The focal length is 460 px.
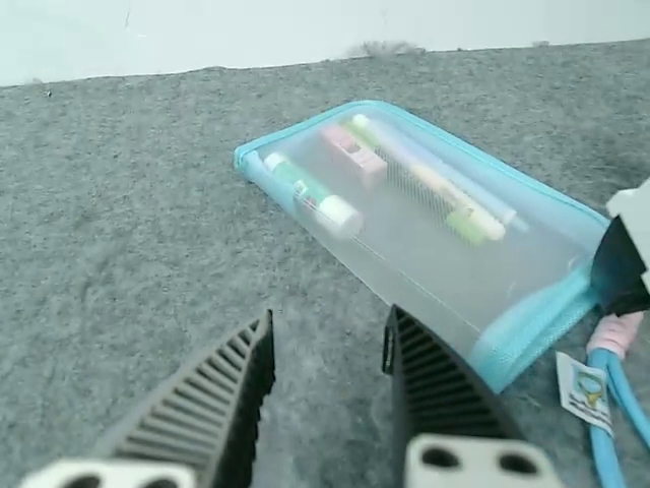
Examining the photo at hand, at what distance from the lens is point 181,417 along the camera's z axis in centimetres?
8.8

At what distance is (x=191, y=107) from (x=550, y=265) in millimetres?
304

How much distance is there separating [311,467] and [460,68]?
37.2 cm

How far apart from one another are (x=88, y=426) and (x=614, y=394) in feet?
0.766

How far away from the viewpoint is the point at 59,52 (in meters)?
0.418

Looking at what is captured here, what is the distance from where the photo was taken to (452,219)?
277mm

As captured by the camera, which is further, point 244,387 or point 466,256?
point 466,256

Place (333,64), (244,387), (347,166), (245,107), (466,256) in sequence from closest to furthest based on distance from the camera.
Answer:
(244,387) < (466,256) < (347,166) < (245,107) < (333,64)

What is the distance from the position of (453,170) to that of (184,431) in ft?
0.867

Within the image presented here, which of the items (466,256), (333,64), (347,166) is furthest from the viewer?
(333,64)

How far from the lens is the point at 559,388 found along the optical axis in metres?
0.205

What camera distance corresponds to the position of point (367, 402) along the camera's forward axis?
8.14 inches

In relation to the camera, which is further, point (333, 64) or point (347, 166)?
point (333, 64)

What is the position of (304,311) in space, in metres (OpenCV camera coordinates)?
(-0.010, 0.035, 0.242)

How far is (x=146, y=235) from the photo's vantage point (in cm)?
28.8

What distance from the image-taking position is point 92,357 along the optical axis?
0.758 feet

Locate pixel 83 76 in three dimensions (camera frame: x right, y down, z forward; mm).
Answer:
(-227, -160, 437)

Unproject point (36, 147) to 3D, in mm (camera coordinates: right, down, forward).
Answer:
(-225, -76, 361)

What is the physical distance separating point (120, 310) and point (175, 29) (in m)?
0.285

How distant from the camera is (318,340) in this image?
229mm

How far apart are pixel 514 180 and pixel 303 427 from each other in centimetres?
20.4

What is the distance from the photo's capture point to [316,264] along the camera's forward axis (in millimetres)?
263

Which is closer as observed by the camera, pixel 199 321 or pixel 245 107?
pixel 199 321
